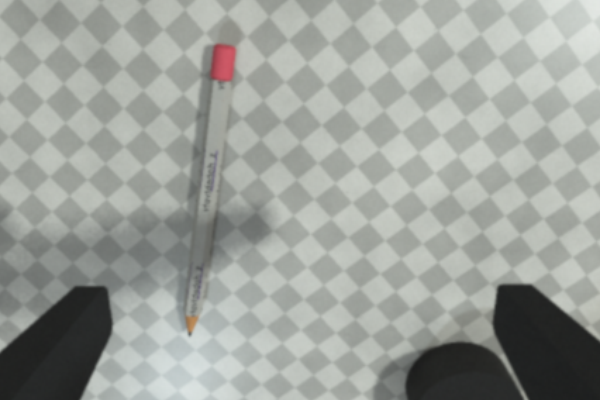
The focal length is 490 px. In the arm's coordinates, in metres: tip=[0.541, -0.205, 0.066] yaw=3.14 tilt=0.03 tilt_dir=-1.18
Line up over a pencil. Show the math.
Pencil: at (209, 180)
Where the gripper would land: (301, 189)
Error right in the image: about -0.039 m
Error up in the image: about 0.008 m
Image right, in the arm's axes = (cos(yaw), sin(yaw)) = (cos(3.14), sin(3.14)) = (-1.000, 0.002)
Image up, in the arm's axes = (-sin(yaw), cos(yaw)) = (-0.002, -1.000)
Move = error right * image right + error up * image up = -0.039 * (-1.000, 0.002) + 0.008 * (-0.002, -1.000) = (0.039, -0.008) m
Target = tip + move = (0.541, -0.205) + (0.039, -0.008) = (0.580, -0.213) m
Distance to move = sqrt(0.039^2 + (-0.008)^2) = 0.040 m
Lined up already (within 0.02 m)? 0.040 >= 0.02, so no
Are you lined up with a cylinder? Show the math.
Cylinder: at (464, 389)
Where the gripper would land: (301, 189)
Error right in the image: about 0.071 m
Error up in the image: about -0.086 m
Image right, in the arm's axes = (cos(yaw), sin(yaw)) = (cos(3.14), sin(3.14)) = (-1.000, 0.002)
Image up, in the arm's axes = (-sin(yaw), cos(yaw)) = (-0.002, -1.000)
Move = error right * image right + error up * image up = 0.071 * (-1.000, 0.002) + (-0.086) * (-0.002, -1.000) = (-0.071, 0.086) m
Target = tip + move = (0.541, -0.205) + (-0.071, 0.086) = (0.470, -0.119) m
Distance to move = sqrt((-0.071)^2 + 0.086^2) = 0.112 m
Lined up (within 0.02 m)? 0.112 >= 0.02, so no
